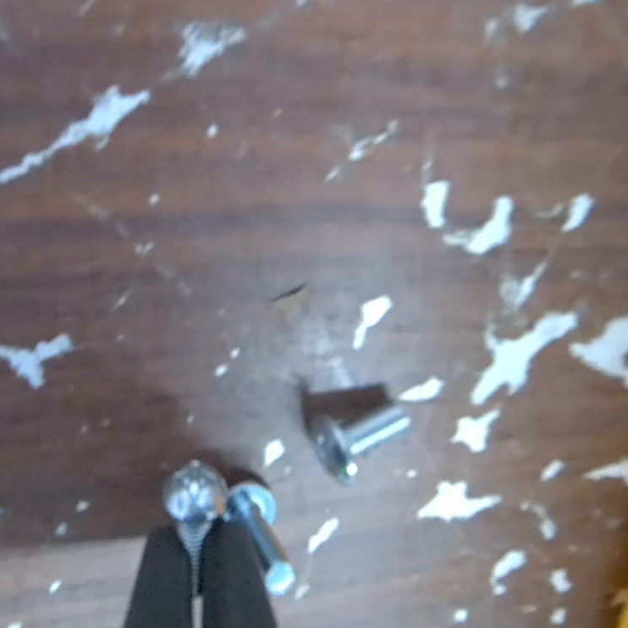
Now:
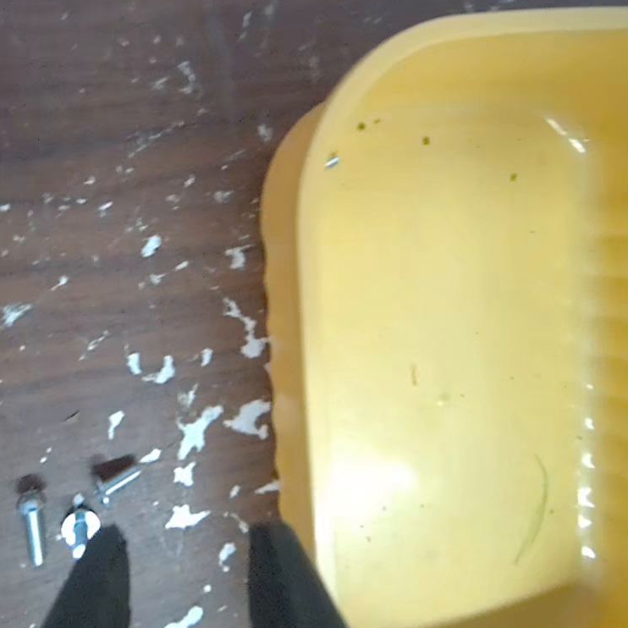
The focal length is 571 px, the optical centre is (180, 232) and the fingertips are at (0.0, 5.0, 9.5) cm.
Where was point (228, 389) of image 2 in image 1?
[599, 285]
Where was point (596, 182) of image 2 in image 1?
out of view
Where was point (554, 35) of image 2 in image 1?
out of view
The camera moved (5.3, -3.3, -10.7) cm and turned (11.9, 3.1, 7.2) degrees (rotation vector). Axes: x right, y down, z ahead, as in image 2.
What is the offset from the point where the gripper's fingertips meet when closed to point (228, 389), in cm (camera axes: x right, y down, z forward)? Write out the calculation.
Same point in image 1: (599, 285)
Lens distortion: small
With the camera's turn undone = (599, 285) rotated by (-11.9, -3.1, -7.2) degrees = (576, 352)
Shift in x = 576 − 228 = 348 px
Pixels from centre = 576 − 180 = 396 px
Depth = (focal length × move right − pixels from centre × move ahead) / shift = (571 × 5.3 − 396 × (-10.7)) / 348 = (3026.3 − (-4237.2)) / 348 = 7263.5 / 348 = 20.9 cm
Right of the camera ≈ 1.8 cm
Down from the camera ≈ 5.4 cm
From the fingertips = (right, down, depth) − fingertips = (1.8, 5.4, 20.9) − (0.0, 5.0, 9.5) = (1.8, 0.4, 11.4) cm
Between the fingers? no
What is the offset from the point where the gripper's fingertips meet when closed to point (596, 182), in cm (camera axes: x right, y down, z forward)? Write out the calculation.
Same point in image 1: out of view, so can't triangulate
Estimated depth ≈ 22.6 cm
Right of the camera = (x − centre x) × depth / focal length = (596 − 180) × 22.6 / 571 = 16.5 cm
Down from the camera = (y − centre y) × depth / focal length = (182 − 232) × 22.6 / 571 = -2.0 cm
From the fingertips = (right, down, depth) − fingertips = (16.5, -2.0, 22.6) − (0.0, 5.0, 9.5) = (16.5, -7.0, 13.1) cm
Between the fingers? no
